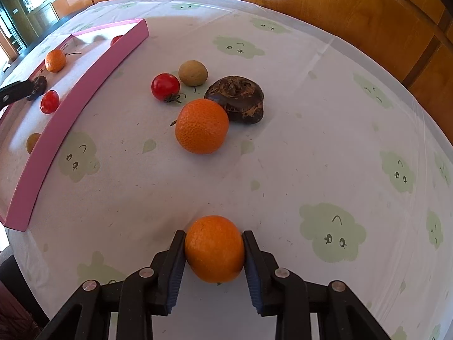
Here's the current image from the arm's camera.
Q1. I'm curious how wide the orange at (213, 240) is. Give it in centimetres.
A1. 3.3

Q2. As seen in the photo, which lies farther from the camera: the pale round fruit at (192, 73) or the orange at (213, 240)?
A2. pale round fruit

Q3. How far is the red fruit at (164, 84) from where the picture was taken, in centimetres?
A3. 14.9

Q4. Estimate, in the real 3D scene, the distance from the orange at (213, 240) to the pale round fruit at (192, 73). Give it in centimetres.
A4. 14.4

